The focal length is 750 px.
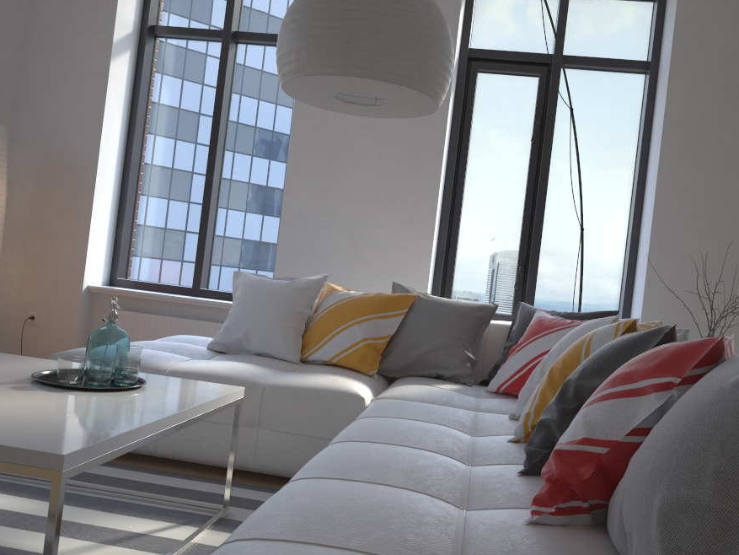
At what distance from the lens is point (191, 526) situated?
2392 mm

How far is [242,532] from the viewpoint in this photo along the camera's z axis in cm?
127

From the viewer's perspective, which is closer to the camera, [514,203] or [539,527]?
[539,527]

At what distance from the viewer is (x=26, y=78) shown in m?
5.15

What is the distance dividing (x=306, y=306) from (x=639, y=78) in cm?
288

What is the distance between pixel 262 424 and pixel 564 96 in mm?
3262

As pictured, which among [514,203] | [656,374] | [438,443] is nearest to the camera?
[656,374]

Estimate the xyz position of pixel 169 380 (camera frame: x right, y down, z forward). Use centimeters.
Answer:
(-67, 34, 251)

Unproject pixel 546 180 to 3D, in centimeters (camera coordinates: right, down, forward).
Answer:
(117, -64, 491)

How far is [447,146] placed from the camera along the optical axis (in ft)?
16.2

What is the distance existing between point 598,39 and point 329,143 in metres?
1.97

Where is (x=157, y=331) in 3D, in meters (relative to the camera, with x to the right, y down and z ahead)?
(-1.40, 0.36, 5.01)

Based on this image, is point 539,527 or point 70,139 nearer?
point 539,527

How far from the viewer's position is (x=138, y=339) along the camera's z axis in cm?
502

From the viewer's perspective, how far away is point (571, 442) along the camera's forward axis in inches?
58.1

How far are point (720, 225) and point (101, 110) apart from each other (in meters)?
4.03

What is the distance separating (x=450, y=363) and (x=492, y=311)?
397mm

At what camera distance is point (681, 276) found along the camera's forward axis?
4.44 meters

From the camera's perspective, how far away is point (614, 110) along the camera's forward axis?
16.3 ft

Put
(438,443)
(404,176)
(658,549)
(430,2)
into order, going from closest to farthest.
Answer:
(658,549) → (438,443) → (430,2) → (404,176)

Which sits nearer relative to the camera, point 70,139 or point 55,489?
point 55,489

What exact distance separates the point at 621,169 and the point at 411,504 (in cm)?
402

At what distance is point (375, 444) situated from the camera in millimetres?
2006
